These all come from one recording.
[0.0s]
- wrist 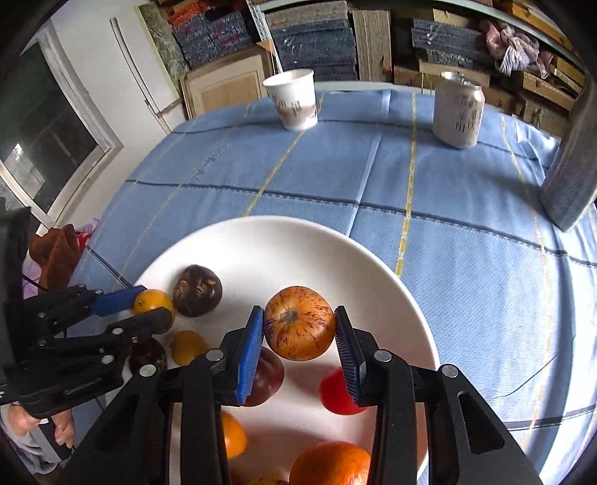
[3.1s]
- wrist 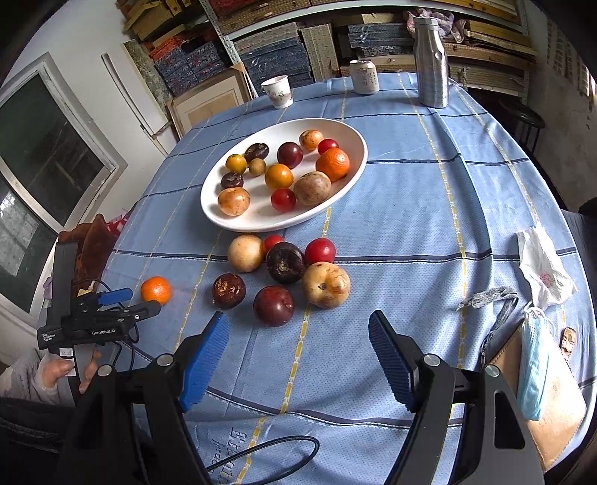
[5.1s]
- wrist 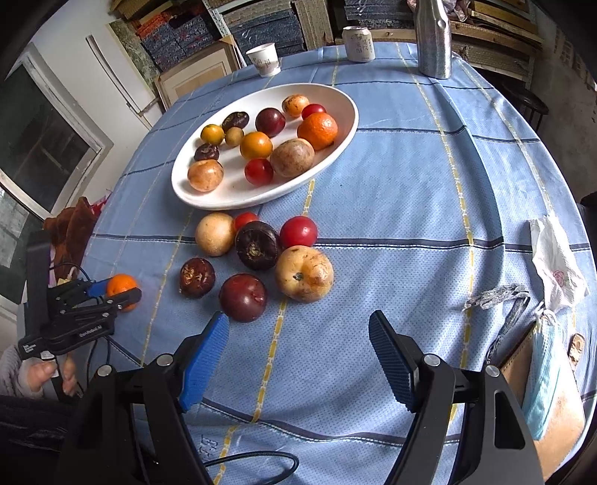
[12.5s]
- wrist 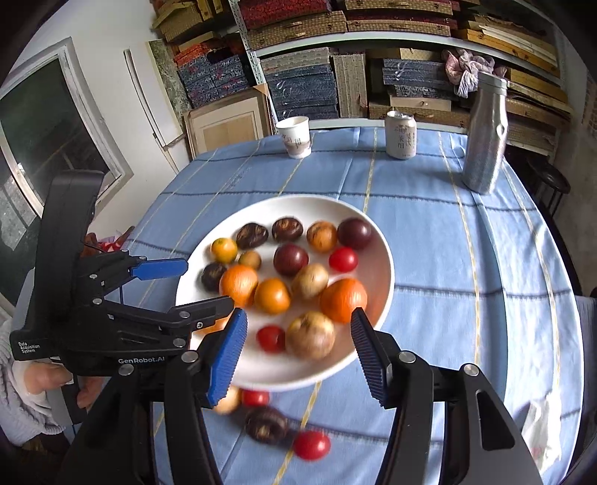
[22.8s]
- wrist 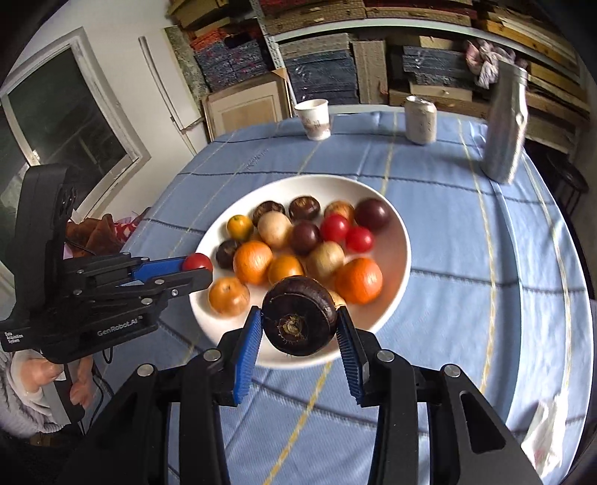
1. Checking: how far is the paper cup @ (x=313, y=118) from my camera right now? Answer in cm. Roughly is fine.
42 centimeters
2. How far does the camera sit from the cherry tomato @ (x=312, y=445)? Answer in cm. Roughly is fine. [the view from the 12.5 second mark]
14 centimeters
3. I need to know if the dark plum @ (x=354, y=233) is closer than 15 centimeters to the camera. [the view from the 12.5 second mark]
no
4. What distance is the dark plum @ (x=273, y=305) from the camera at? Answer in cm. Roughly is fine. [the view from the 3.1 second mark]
20 centimeters
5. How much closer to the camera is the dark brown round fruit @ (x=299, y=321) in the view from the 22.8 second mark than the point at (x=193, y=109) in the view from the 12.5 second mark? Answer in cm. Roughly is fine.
112 centimeters
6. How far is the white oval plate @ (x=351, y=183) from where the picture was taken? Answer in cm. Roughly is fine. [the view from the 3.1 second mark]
25 centimeters
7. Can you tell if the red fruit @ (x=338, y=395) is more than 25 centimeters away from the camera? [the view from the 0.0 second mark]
no
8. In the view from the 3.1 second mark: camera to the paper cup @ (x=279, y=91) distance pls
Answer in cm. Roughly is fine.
48 centimeters
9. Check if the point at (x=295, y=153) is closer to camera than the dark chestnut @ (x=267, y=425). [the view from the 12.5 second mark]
no
